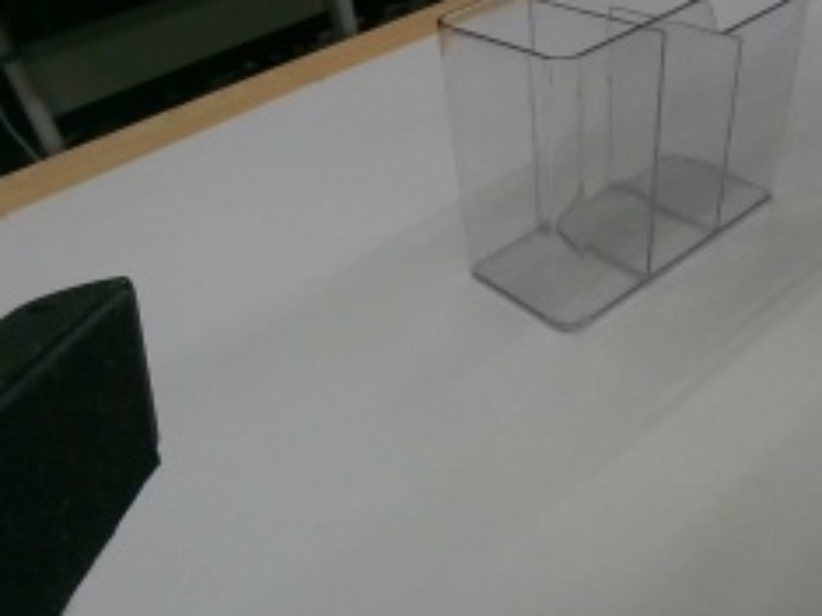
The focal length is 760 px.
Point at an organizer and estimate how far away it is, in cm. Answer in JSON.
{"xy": [617, 68], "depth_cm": 22.4}
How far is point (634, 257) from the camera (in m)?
0.281
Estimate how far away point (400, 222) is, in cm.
35.3
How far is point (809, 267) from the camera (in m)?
0.292
